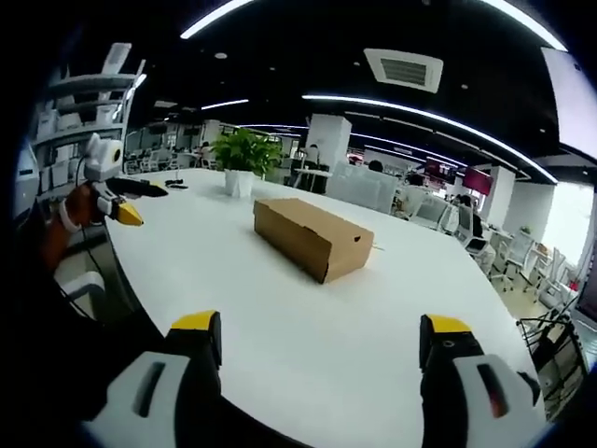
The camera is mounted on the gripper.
Pixel (x=319, y=305) lies at roughly 32.4 cm from the camera.
The estimated depth of pixel (x=431, y=210) from the camera is 222.1 cm.
In this image, the depth of pixel (x=382, y=74) is roughly 213.2 cm.
Of the two, pixel (x=283, y=171) and pixel (x=277, y=307), the one nearest the camera is pixel (x=277, y=307).
Pixel (x=455, y=325) has a depth from the camera of 7.7 cm.
